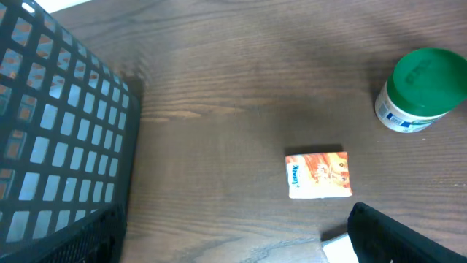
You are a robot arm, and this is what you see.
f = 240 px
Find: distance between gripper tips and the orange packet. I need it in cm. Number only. 21.0
